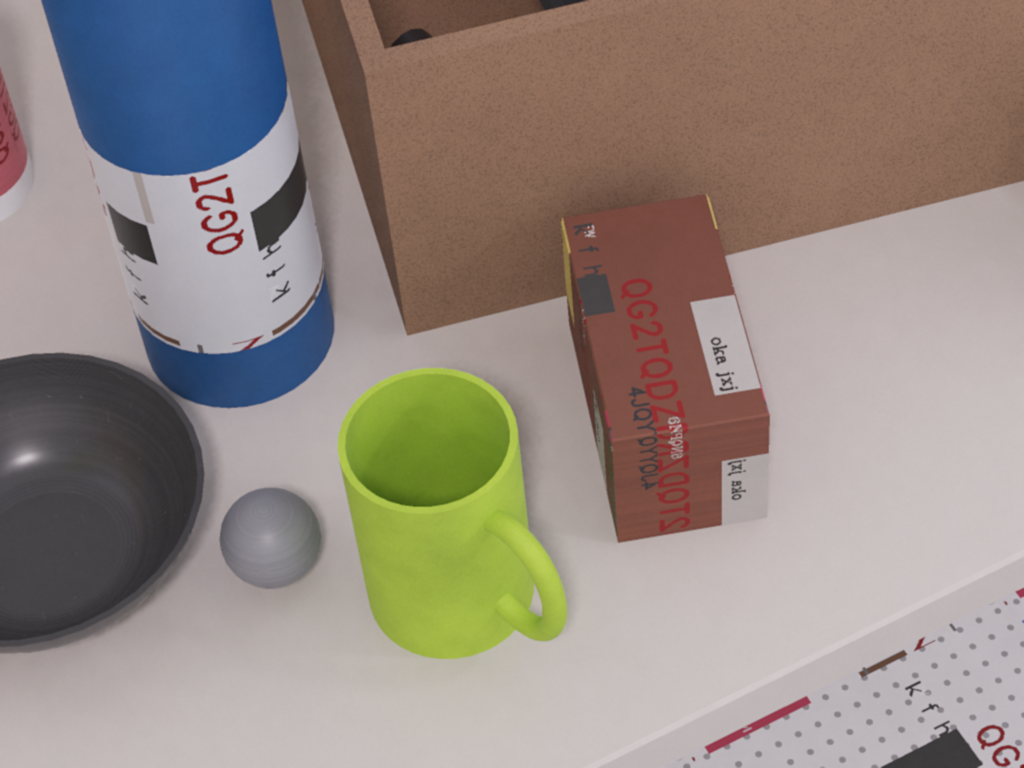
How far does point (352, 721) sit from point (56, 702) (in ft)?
0.411

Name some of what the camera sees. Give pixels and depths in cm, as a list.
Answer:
- box (666,368): 101.1 cm

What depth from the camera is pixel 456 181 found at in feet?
3.467

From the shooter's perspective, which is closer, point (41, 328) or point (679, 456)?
point (679, 456)

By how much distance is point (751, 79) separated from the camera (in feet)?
3.466

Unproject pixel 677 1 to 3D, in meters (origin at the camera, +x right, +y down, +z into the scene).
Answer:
(0.068, -0.157, 1.009)

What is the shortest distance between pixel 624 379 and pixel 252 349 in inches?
6.90

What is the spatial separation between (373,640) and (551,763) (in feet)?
0.315

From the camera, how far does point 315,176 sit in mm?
1192

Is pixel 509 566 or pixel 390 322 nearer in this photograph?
pixel 509 566

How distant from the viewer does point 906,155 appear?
3.683 feet

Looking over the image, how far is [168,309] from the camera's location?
41.69 inches

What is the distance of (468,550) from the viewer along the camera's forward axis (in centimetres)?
96.1

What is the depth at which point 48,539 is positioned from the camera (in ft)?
3.498

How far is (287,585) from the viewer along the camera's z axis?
1035 mm

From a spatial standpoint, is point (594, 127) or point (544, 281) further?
point (544, 281)

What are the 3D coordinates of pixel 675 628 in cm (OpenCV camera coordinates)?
(6.8, 10.2, 102.2)

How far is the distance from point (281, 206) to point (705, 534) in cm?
22.8
